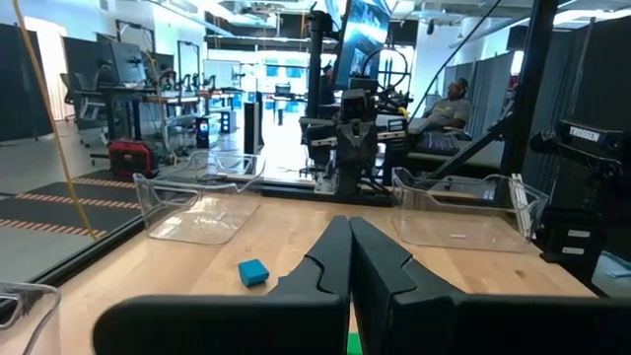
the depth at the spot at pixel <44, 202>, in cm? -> Approx. 291.2 centimeters.
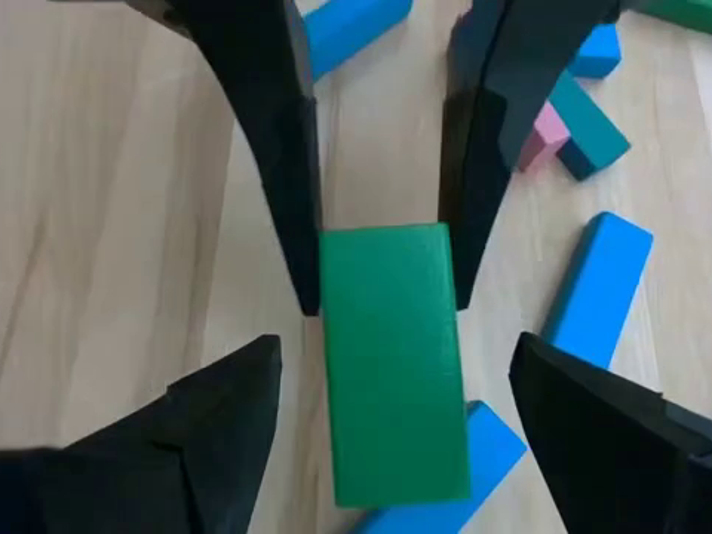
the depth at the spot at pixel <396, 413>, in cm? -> Approx. 10.4 centimeters.
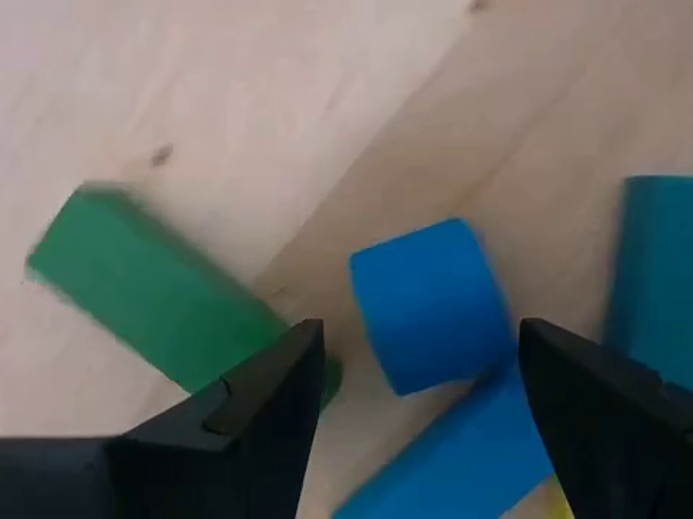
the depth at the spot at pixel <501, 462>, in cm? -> Approx. 11.2 centimeters.
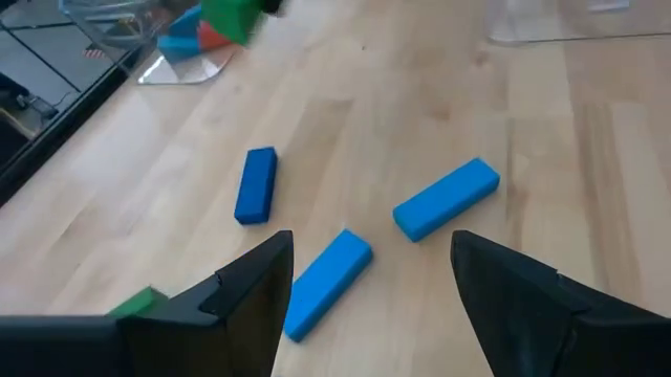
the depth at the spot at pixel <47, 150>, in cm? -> Approx. 40.1 centimeters.
